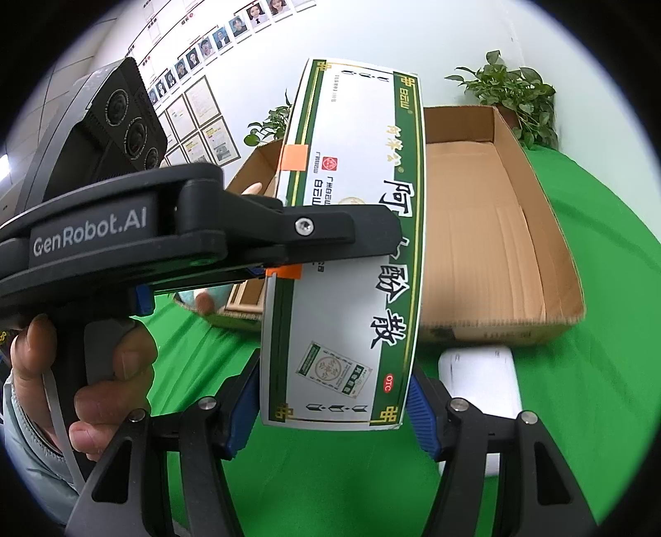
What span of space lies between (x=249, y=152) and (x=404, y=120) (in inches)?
60.91

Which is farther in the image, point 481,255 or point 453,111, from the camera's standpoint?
point 453,111

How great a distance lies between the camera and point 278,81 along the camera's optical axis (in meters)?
0.986

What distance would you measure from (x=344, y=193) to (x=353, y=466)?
18.6cm

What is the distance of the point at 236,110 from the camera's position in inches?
45.49

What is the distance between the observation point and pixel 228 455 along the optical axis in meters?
0.061

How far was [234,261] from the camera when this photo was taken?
0.069 metres

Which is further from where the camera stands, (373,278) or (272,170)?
(272,170)

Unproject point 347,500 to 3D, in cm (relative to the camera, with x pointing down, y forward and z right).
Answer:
(15.9, 13.7, 1.1)

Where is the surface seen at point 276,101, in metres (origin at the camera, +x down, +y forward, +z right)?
(-0.981, 1.075, -0.302)

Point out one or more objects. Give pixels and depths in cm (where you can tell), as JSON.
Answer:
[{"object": "white flat case", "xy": [481, 388], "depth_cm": 15.0}, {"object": "green cloth", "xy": [599, 289]}]

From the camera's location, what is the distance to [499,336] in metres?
0.153

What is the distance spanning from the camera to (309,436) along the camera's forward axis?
7.38 inches

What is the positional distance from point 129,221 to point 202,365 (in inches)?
11.84

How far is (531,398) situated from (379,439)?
13.0 centimetres

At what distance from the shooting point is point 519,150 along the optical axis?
0.200 metres

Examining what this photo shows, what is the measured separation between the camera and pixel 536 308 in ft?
0.596

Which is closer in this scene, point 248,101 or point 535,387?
point 535,387
